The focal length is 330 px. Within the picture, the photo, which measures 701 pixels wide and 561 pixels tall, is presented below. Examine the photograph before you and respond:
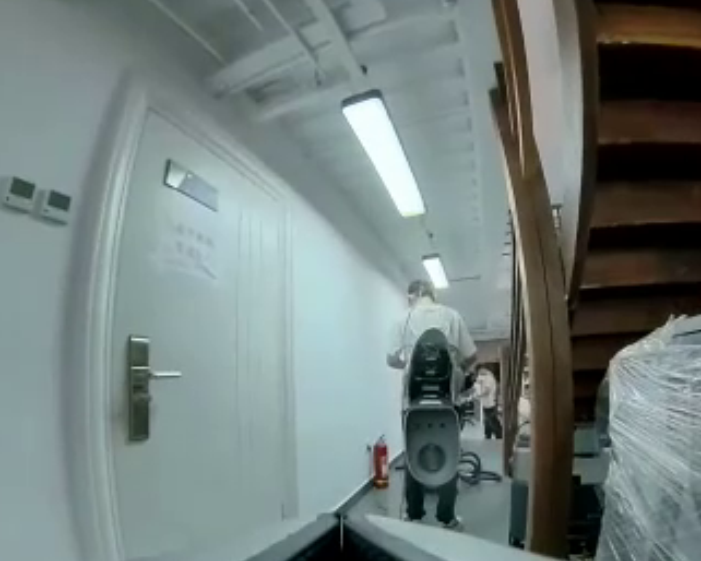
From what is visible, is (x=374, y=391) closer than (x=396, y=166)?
No

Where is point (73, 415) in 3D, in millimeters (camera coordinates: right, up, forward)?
(-872, -383, 777)

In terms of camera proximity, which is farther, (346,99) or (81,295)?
(346,99)

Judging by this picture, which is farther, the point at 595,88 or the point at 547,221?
the point at 547,221

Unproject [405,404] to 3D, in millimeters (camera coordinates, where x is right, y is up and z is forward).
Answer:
(375, -827, 2083)

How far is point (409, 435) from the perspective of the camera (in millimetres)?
1946

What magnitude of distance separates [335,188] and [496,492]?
10.773 feet

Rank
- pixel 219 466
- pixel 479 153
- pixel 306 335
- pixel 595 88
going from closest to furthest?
pixel 595 88 < pixel 219 466 < pixel 306 335 < pixel 479 153

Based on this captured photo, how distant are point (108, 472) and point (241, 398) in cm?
75.9

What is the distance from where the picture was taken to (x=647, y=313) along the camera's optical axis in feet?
4.358

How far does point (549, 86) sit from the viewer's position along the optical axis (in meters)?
1.595

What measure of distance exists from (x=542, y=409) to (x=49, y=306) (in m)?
1.887

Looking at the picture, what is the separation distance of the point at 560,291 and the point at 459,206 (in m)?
2.428

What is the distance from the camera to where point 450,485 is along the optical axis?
6.258 feet

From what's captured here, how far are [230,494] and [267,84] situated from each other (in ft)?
7.846

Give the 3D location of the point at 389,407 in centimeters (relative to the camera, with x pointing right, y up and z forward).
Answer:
(49.4, -153.8, 380.2)

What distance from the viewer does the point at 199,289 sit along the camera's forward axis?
141.8 centimetres

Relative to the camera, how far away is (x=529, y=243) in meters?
1.464

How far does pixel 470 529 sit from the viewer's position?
1876mm

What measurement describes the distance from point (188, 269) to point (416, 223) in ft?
10.031

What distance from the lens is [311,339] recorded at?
7.450ft

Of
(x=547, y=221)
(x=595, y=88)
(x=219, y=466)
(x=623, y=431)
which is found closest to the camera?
(x=623, y=431)

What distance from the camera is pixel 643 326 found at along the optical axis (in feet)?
4.339
